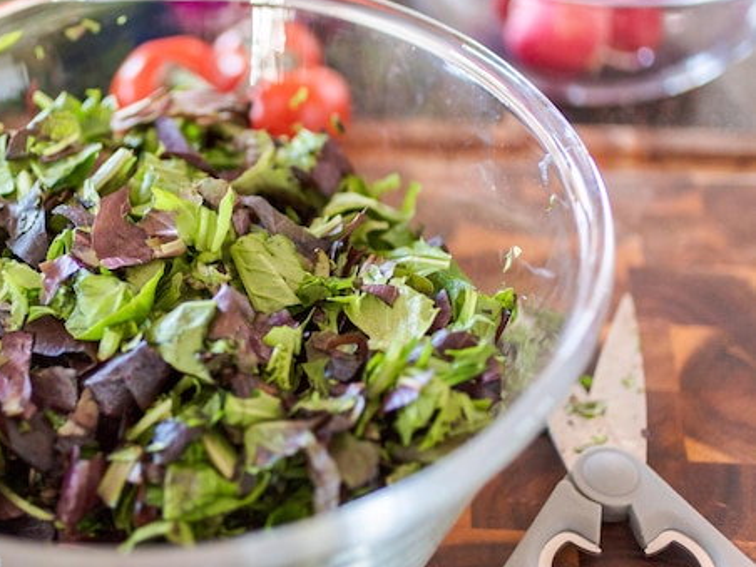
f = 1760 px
- Tell me how far it is between the spot at pixel (725, 392) and the cherry tomato at (166, 67).
- 20.6 centimetres.
- What is the depth value of the knife blade at (607, 397)?
- 51.8 centimetres.
- Can you measure the spot at pixel (427, 42) to the knife blade at (607, 397)?
- 11.7 centimetres.
